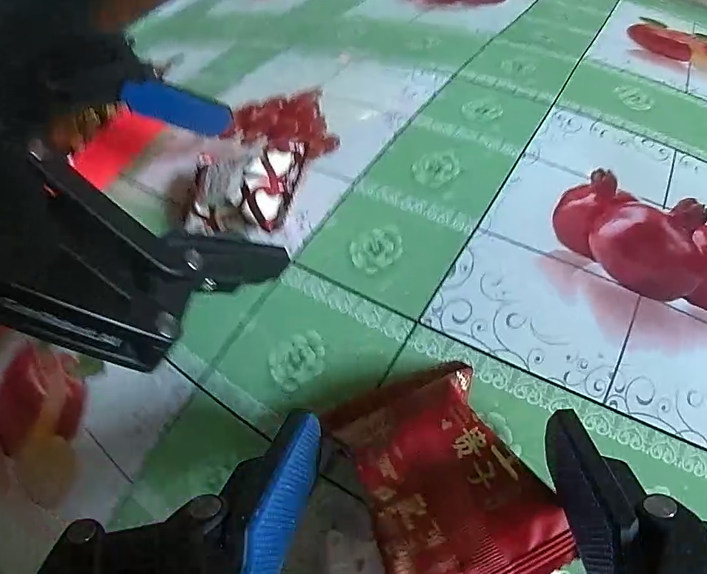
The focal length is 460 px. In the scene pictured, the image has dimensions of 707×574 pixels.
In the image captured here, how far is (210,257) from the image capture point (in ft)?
0.466

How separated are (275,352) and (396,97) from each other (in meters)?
0.150

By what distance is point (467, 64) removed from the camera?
0.783 feet

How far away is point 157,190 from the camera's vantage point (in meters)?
0.230

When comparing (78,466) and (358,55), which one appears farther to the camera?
(358,55)

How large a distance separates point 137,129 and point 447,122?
0.183m

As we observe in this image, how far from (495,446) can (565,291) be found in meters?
0.071

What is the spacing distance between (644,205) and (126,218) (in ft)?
0.625

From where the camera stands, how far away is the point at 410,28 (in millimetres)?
280

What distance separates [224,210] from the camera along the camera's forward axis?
18.4 centimetres

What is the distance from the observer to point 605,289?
143 millimetres

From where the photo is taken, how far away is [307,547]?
0.393 ft

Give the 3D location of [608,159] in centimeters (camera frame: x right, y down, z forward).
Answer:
(11.2, -5.9, 17.7)

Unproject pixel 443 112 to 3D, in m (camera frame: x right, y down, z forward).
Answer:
(0.043, -0.088, 0.215)

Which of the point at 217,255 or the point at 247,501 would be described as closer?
the point at 247,501

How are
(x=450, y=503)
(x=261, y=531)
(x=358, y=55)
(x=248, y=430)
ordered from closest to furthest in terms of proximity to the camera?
(x=261, y=531)
(x=450, y=503)
(x=248, y=430)
(x=358, y=55)

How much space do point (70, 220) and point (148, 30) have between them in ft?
1.451

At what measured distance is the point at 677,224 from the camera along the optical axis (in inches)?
5.94

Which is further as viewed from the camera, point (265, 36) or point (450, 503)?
point (265, 36)

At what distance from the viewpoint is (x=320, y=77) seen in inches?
10.16

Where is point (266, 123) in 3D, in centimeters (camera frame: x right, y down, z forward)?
(-5.0, -9.0, 23.9)

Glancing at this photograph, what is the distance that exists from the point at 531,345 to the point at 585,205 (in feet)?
0.226

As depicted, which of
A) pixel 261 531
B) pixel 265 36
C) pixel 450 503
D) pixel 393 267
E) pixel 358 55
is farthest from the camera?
pixel 265 36
